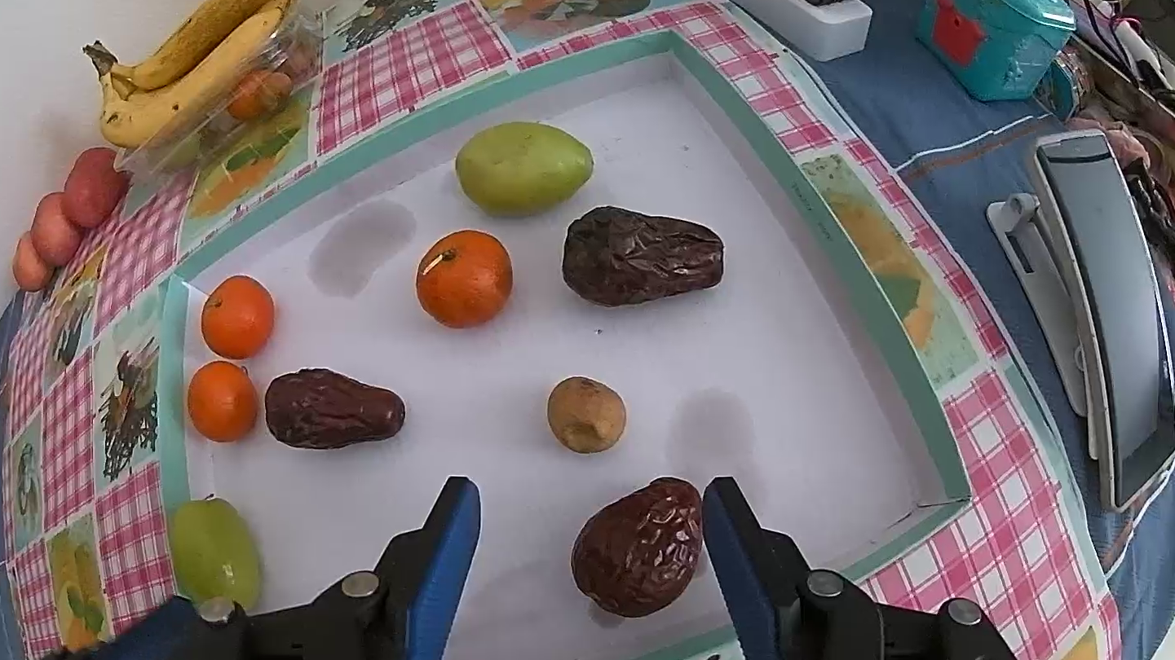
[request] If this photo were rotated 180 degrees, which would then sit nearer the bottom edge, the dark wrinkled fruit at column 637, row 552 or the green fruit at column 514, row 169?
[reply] the green fruit
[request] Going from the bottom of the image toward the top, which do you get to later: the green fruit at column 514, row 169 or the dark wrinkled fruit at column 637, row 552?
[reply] the green fruit
